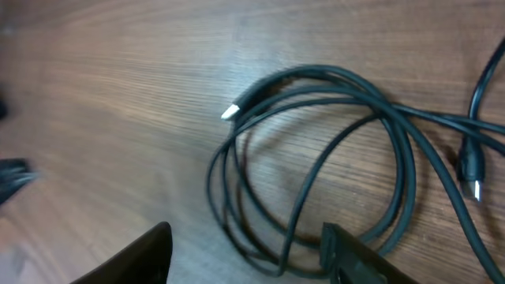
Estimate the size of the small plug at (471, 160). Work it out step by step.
Real size ~ 2.7 cm
Edges: (467, 197), (474, 139)
Apparent size = sqrt((474 - 467)**2 + (197 - 139)**2) = 58 px
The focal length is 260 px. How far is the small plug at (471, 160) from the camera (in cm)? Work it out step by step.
Distance = focal length * real size / apparent size = 260 * 2.7 / 58 = 12.1 cm
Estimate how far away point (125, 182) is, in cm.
25.4
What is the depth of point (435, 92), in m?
0.13
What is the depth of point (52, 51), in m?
0.39
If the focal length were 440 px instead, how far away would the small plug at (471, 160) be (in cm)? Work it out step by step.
Distance = focal length * real size / apparent size = 440 * 2.7 / 58 = 20.5 cm
